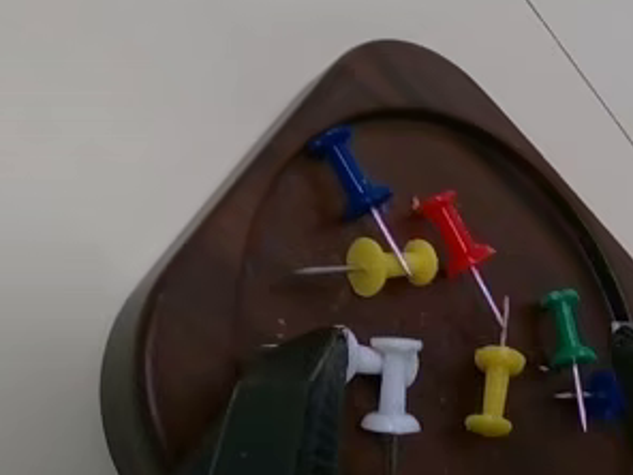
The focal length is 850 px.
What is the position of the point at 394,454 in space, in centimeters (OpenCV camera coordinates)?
(1.2, 3.4, 12.8)

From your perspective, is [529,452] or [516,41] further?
[516,41]

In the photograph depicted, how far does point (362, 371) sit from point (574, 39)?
0.145 metres

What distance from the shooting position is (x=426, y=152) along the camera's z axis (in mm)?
157

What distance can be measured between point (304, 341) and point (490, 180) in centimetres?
8.1

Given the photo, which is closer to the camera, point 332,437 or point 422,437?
point 332,437

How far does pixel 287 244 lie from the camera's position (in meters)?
0.130

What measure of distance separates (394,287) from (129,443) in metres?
0.054

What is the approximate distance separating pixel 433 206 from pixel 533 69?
0.279 ft

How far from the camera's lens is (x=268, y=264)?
0.126 m

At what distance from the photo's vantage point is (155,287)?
0.111m

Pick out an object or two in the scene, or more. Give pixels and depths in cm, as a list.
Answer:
- dark brown tray (182, 341): 11.0 cm

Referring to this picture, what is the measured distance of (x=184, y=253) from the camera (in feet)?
0.377

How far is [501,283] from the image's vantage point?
15.7 cm

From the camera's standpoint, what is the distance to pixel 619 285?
0.559 ft

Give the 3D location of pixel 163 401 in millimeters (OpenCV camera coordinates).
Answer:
(-19, 20, 105)

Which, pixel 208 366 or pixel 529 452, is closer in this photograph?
pixel 208 366

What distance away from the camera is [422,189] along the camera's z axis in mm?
154
